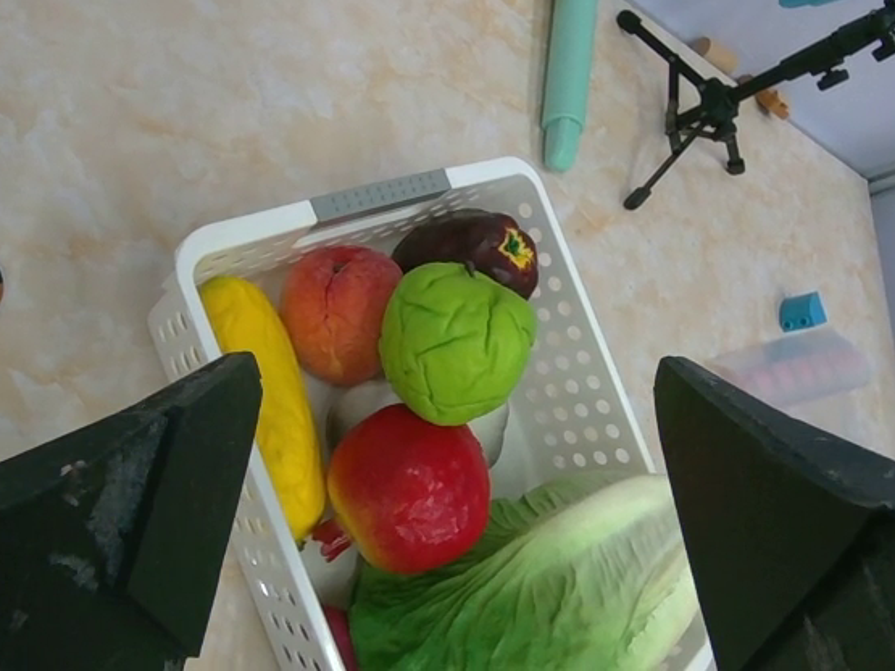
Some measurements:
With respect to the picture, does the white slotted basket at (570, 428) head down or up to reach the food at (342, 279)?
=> up
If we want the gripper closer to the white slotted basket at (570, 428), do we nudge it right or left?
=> right
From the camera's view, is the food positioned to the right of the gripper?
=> no
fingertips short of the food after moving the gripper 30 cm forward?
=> no
